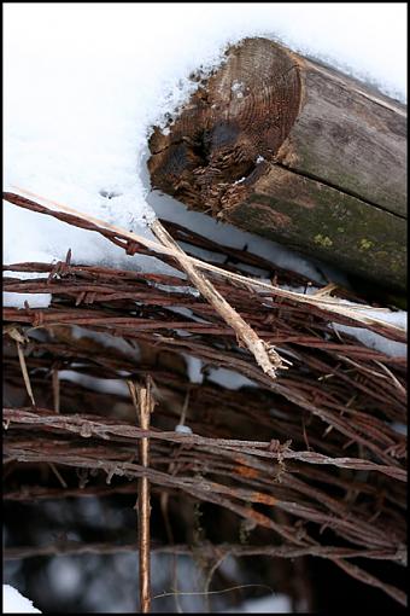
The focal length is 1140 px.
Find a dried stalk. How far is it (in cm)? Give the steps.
Location: (198, 263)
Edge pixels: (3, 195), (404, 332)
Apparent span = sqrt((404 - 3)^2 + (332 - 195)^2) = 424 px
Actual span: about 24.9 cm
Depth = focal length * actual span / apparent span = 1140 * 24.9 / 424 = 66.9 cm
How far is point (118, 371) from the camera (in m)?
0.783
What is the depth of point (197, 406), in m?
0.828
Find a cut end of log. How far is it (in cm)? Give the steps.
Location: (229, 128)
Edge pixels: (176, 197), (287, 50)
Apparent span = sqrt((287 - 176)^2 + (197 - 50)^2) = 184 px
Actual span: about 11.2 cm
Depth = focal length * actual span / apparent span = 1140 * 11.2 / 184 = 69.4 cm
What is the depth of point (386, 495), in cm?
83.3
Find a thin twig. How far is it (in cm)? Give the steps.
Location: (223, 307)
Edge pixels: (151, 224), (276, 368)
Apparent span = sqrt((276 - 151)^2 + (368 - 224)^2) = 191 px
Actual span: about 10.6 cm
Depth = focal length * actual span / apparent span = 1140 * 10.6 / 191 = 63.3 cm
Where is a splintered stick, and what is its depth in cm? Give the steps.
Location: (142, 495)
Edge pixels: (145, 611), (147, 377)
Apparent span = sqrt((147 - 145)^2 + (611 - 377)^2) = 234 px
Actual span: about 14.4 cm
Depth = focal length * actual span / apparent span = 1140 * 14.4 / 234 = 70.2 cm
